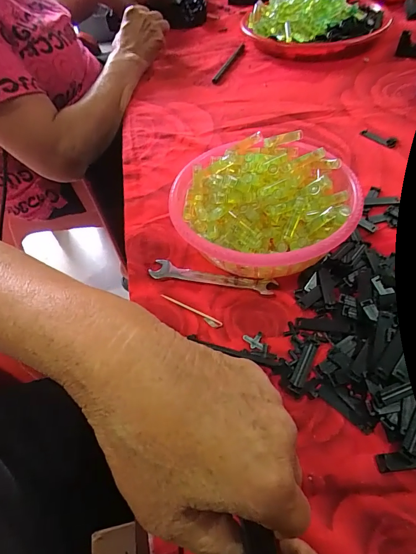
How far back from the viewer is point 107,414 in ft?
0.48

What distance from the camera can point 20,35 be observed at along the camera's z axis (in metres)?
0.49

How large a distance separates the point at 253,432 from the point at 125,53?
0.62m

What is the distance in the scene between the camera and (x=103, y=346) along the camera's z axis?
149 mm

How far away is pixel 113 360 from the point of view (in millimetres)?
147

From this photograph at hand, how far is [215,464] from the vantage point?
14.7 centimetres

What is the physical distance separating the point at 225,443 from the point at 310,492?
11.6cm

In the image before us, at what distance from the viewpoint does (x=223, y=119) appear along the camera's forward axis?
50.9 cm

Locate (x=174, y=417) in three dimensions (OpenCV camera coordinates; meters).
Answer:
(-0.013, 0.056, 0.145)

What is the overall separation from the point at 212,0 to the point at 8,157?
604mm

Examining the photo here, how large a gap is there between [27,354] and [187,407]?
0.07m

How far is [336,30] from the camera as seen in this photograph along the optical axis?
1.997ft

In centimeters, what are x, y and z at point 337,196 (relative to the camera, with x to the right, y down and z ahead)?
(11.8, -7.4, 33.1)

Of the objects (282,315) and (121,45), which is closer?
(282,315)

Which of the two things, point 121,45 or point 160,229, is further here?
point 121,45

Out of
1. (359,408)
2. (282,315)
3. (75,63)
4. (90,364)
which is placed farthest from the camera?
(75,63)

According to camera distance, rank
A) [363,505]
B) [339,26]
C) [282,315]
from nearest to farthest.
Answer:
[363,505] < [282,315] < [339,26]

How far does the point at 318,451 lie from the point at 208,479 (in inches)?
4.82

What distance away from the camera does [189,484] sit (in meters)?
0.15

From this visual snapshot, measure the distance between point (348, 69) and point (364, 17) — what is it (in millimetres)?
144

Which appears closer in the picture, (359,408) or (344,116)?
(359,408)

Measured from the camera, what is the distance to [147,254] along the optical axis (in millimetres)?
359

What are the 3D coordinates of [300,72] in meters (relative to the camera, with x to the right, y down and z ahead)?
(0.146, -0.324, 0.575)
